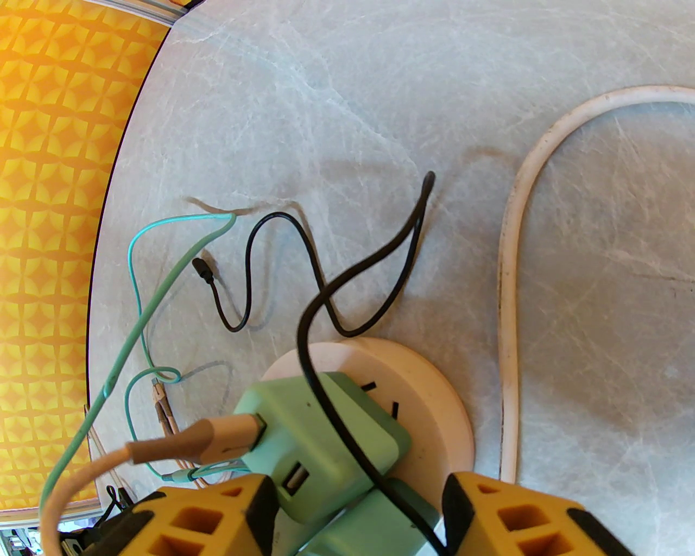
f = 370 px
### Let me know the depth of the spot at (429, 232).
approx. 14.7 cm

### Tell me the distance from the viewpoint to the spot at (436, 453).
approx. 11.6 cm

### The spot at (386, 146) closer than the spot at (529, 144)? (yes/no)
no

### As seen in the photo, which lies farther from the camera: the spot at (217, 175) or the spot at (346, 327)?
the spot at (217, 175)

### From the viewpoint of this shot, is the spot at (395, 206) under 10 cm away? (yes/no)
no

### Work out how far the spot at (217, 175) is from the spot at (386, 146).
approx. 14.1 cm

